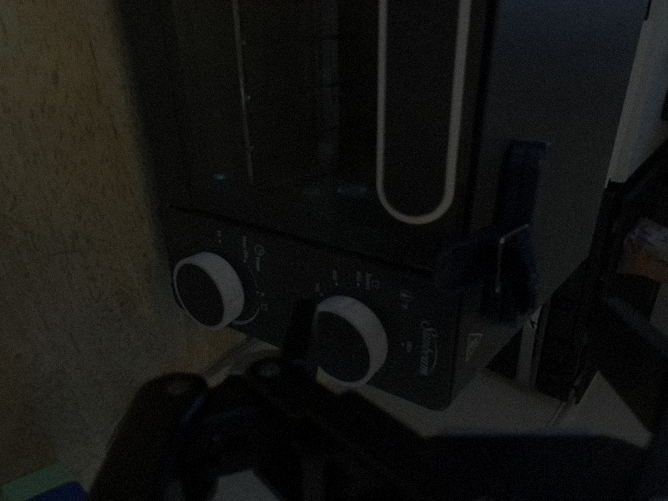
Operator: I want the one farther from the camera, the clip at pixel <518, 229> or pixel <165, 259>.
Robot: pixel <165, 259>
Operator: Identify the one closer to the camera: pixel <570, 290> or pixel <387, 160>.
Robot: pixel <387, 160>
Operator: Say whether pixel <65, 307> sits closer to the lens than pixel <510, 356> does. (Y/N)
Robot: Y
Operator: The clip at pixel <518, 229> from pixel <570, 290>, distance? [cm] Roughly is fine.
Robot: 158
